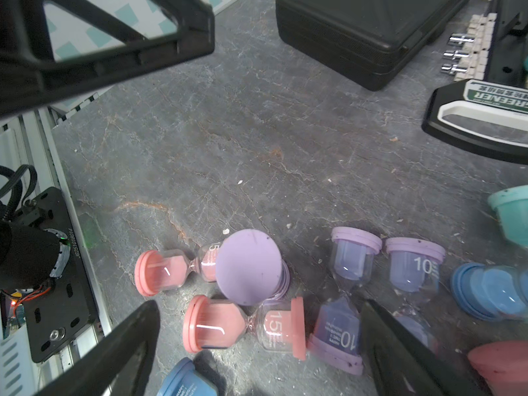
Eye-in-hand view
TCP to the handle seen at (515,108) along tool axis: 19.2cm.
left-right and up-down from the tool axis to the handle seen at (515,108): 27.3cm to the right, then 5.7cm up.
